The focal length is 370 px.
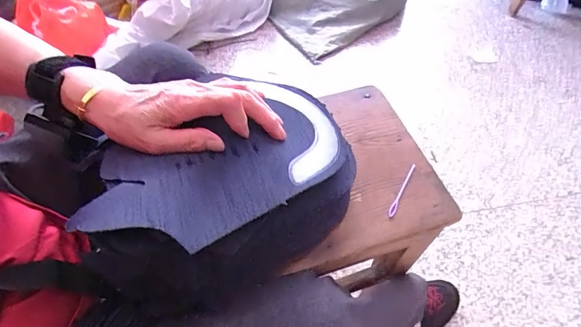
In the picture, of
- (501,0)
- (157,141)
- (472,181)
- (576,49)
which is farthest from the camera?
(501,0)

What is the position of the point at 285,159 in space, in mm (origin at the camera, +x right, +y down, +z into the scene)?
(-5, -4, 335)

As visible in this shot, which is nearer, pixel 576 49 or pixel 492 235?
pixel 492 235

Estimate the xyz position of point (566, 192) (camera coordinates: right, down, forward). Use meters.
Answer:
(0.711, 0.076, 0.942)

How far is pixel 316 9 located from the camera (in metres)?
1.171

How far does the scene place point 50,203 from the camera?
405 millimetres

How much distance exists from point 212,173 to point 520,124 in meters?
1.100

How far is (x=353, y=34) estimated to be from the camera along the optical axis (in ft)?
3.979

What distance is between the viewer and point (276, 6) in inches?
46.67

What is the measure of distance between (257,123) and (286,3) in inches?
37.99

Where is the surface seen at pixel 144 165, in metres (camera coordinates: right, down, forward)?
(-0.124, 0.002, 0.311)

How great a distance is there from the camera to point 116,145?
1.129 ft

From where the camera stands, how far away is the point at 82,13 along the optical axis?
2.839ft

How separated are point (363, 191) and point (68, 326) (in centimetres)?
31.9

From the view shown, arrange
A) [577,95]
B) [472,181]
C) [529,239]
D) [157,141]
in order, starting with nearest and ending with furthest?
[157,141] → [529,239] → [472,181] → [577,95]

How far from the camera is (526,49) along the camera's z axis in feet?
4.368

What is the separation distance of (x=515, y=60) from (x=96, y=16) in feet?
4.366

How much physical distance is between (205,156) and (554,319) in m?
0.832

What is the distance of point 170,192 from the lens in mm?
281

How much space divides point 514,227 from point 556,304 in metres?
0.181

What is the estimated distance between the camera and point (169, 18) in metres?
1.007

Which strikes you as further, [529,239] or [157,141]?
[529,239]

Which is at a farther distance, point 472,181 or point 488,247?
point 472,181
